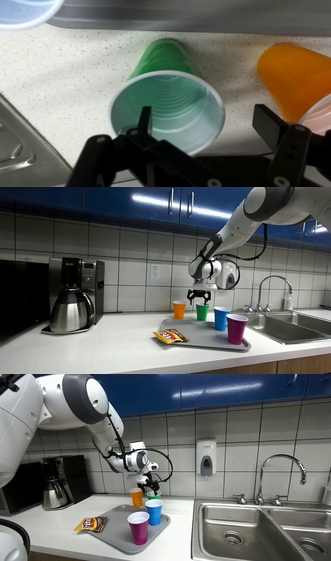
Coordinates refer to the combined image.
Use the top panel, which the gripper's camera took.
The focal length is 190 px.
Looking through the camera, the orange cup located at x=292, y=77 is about 18.2 cm away.
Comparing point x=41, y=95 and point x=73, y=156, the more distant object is point x=73, y=156.
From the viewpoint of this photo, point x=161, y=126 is 19.9 cm away.
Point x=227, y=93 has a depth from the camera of 28.0 cm.
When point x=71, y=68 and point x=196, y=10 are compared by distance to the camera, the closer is point x=196, y=10.
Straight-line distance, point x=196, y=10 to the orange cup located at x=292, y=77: 12.0 cm.
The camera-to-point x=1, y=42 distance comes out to 23.1 cm.
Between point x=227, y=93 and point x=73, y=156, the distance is 30.3 cm.
